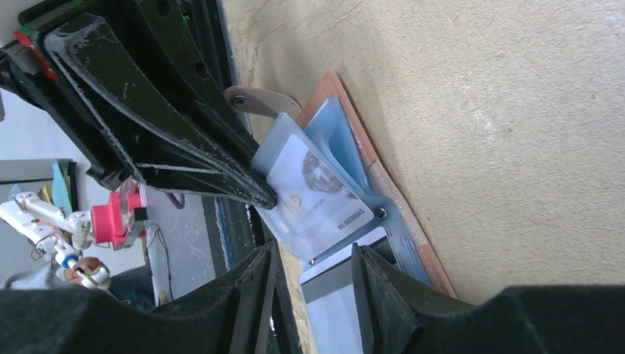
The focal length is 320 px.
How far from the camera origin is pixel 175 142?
0.504 feet

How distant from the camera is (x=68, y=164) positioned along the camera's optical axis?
7.441 ft

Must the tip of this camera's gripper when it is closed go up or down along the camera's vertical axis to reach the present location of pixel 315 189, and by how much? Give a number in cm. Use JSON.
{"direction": "up", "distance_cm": 3.1}

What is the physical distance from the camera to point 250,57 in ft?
0.864

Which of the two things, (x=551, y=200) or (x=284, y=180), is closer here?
(x=551, y=200)

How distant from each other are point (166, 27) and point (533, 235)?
174 millimetres

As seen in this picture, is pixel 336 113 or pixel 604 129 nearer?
pixel 604 129

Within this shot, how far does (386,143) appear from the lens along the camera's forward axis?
0.154m

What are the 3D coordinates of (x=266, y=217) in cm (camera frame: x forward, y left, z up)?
(20.0, 3.2, -2.3)

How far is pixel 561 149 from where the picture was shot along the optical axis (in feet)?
0.322

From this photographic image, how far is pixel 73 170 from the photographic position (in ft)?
7.487

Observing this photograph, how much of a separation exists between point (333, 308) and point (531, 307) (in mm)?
159

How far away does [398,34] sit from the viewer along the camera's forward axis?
14.3cm

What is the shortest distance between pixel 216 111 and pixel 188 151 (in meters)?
0.026

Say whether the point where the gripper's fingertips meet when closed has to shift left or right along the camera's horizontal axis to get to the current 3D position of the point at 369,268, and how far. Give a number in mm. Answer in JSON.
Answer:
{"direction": "right", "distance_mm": 21}

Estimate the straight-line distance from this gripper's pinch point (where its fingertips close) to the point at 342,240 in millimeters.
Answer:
29

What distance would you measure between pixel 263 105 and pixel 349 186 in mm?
93

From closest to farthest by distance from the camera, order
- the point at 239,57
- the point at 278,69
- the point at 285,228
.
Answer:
the point at 285,228, the point at 278,69, the point at 239,57

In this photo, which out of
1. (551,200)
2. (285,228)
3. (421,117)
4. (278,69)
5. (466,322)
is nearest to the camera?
(466,322)

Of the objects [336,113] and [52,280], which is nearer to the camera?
[336,113]

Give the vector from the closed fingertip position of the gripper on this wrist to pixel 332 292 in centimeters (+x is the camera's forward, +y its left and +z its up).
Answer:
(3.4, -1.1, -2.7)

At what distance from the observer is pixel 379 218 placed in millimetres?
152

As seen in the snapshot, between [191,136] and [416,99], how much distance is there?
10.8 centimetres

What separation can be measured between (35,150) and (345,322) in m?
2.835

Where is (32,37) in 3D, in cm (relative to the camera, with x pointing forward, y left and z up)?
(11.5, 10.4, 5.2)

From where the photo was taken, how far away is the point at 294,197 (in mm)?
179

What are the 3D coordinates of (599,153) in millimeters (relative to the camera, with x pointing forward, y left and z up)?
(91, -81, 8)
